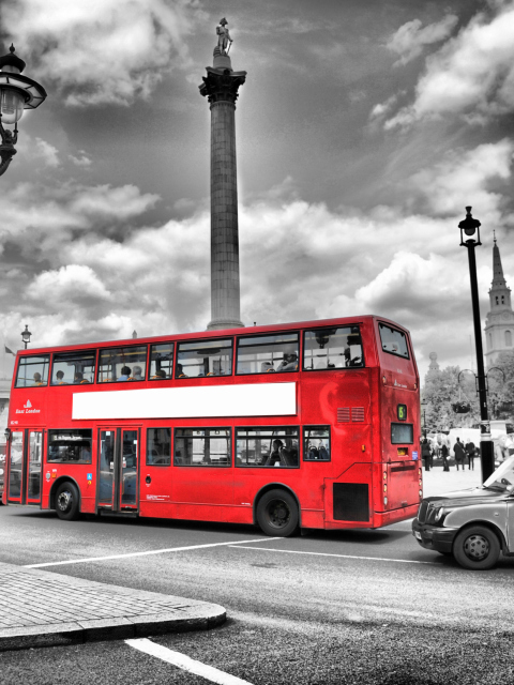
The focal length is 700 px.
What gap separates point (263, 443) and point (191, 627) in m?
7.57

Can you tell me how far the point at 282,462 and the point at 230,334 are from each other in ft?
9.10

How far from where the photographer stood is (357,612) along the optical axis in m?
6.96

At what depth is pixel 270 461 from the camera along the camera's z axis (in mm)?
13594

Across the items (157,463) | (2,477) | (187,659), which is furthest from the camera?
(2,477)

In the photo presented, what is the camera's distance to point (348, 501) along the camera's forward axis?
41.4 ft

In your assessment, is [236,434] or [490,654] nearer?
[490,654]

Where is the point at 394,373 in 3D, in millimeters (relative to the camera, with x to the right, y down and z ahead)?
(2608, 578, 13273)

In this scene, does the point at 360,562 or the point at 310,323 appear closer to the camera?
the point at 360,562

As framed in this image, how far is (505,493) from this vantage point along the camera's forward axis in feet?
31.9

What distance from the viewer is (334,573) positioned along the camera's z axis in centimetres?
943

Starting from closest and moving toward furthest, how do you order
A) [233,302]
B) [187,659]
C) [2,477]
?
1. [187,659]
2. [2,477]
3. [233,302]

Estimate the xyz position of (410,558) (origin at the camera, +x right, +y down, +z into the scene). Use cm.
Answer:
(235, 330, 1070)

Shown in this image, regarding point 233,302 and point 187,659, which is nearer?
point 187,659

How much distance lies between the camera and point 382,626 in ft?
21.0

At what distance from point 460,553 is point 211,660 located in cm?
528

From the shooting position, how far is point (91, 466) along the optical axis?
53.0ft

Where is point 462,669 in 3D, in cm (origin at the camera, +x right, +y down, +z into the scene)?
(151, 240, 514)

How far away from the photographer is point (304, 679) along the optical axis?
4.92 m

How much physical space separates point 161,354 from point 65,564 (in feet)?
19.1

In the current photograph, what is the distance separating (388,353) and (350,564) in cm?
437

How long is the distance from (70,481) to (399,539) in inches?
314

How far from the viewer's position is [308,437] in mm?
13141
